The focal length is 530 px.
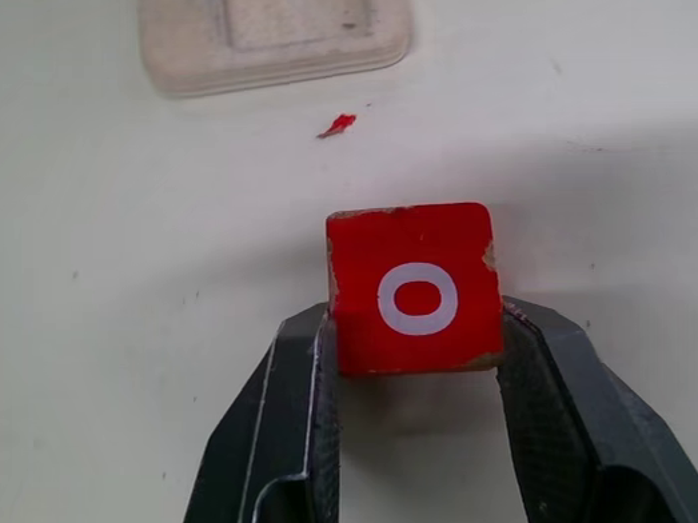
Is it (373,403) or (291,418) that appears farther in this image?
(373,403)

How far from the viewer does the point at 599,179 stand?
11.5 cm

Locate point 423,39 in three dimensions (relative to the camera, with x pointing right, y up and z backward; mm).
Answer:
(18, 54, -129)

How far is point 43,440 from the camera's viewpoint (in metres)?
0.10

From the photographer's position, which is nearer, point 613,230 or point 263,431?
point 263,431

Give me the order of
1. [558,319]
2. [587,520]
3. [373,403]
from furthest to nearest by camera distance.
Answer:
[373,403]
[558,319]
[587,520]

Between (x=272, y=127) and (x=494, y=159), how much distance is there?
0.167 feet

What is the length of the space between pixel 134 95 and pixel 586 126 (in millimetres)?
106

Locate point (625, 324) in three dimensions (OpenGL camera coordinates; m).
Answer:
(0.056, -0.013, -0.104)

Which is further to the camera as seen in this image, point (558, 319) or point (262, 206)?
point (262, 206)

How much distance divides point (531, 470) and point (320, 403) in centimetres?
3.4

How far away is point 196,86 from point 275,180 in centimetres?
3.0

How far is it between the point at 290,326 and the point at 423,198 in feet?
0.15

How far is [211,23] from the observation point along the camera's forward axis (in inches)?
5.08

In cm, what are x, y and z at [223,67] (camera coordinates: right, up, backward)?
(-2.9, 4.5, -12.5)

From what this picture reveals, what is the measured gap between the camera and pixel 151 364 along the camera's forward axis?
0.354 ft

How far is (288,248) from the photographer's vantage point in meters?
0.12

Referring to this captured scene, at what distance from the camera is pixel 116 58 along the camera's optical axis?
5.20 inches

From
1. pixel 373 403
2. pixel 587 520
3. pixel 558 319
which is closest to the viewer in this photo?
pixel 587 520

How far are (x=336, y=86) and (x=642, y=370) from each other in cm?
9.0

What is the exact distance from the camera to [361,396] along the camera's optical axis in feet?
0.34

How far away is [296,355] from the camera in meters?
0.08

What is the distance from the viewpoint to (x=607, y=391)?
65 millimetres
